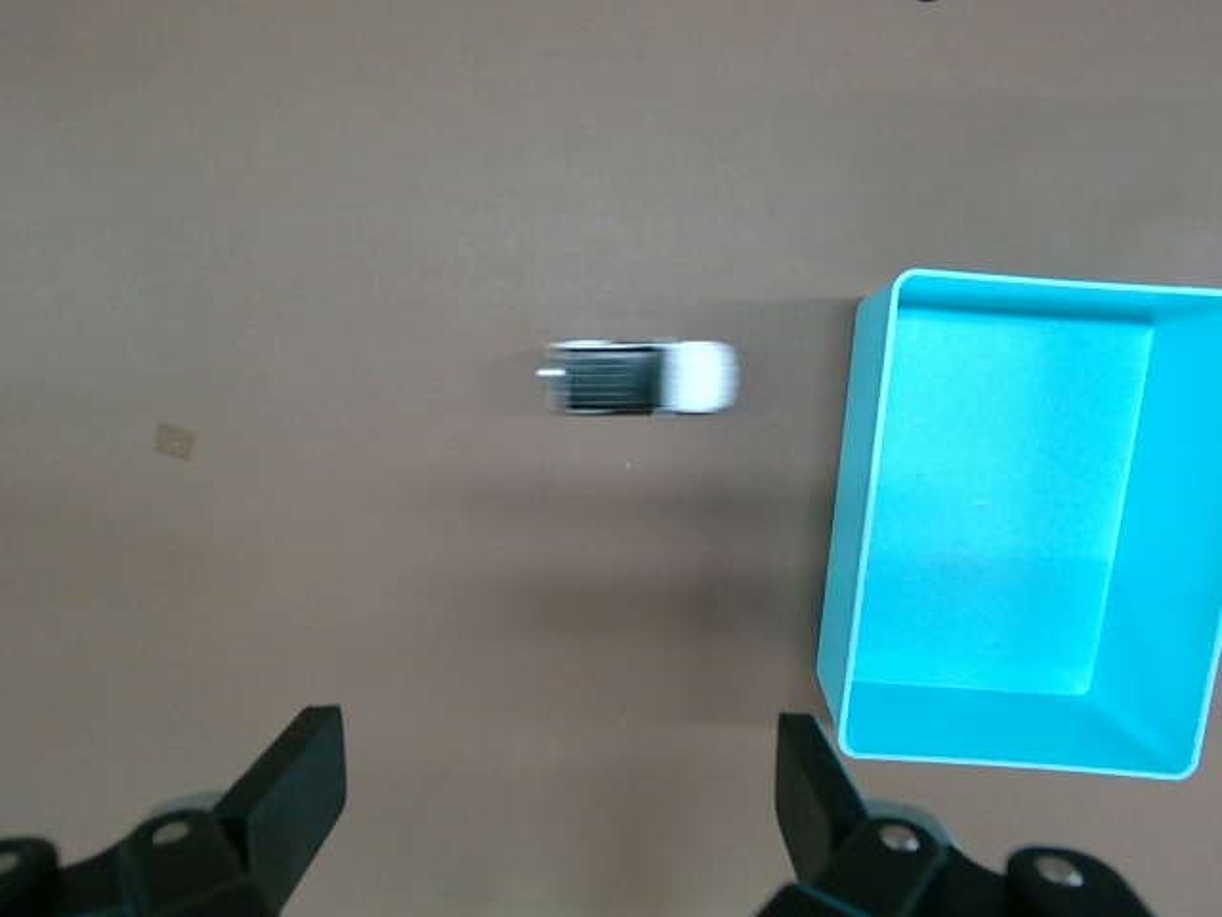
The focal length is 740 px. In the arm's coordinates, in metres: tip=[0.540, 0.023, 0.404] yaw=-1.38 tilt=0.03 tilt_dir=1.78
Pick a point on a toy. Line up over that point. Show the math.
Toy: at (640, 375)
Going straight down, the gripper lands at: (613, 478)
Offset right in the picture ≈ 0.021 m
Offset up in the picture ≈ 0.077 m
Picture right, in the arm's axes = (cos(yaw), sin(yaw)) = (cos(-1.38), sin(-1.38)) = (0.190, -0.982)
Picture up, in the arm's axes = (-sin(yaw), cos(yaw)) = (0.982, 0.190)
Move = offset right × picture right + offset up × picture up = 0.021 × (0.190, -0.982) + 0.077 × (0.982, 0.190) = (0.080, -0.006) m
Goal = tip + move = (0.540, 0.023) + (0.080, -0.006) = (0.620, 0.017) m
Distance to move = √(0.080² + (-0.006)²) = 0.080 m
Lined up before moving (within 0.02 m)? 0.080 ≥ 0.02, so no
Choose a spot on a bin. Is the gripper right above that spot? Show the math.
Bin: at (860, 497)
Going straight down, the gripper lands at: (613, 478)
Offset right in the picture ≈ 0.163 m
Offset up in the picture ≈ -0.004 m
Picture right, in the arm's axes = (cos(yaw), sin(yaw)) = (cos(-1.38), sin(-1.38)) = (0.190, -0.982)
Picture up, in the arm's axes = (-sin(yaw), cos(yaw)) = (0.982, 0.190)
Move = offset right × picture right + offset up × picture up = 0.163 × (0.190, -0.982) + (-0.004) × (0.982, 0.190) = (0.027, -0.161) m
Goal = tip + move = (0.540, 0.023) + (0.027, -0.161) = (0.567, -0.138) m
Distance to move = √(0.027² + (-0.161)²) = 0.163 m
Lined up (within 0.02 m)? 0.163 ≥ 0.02, so no
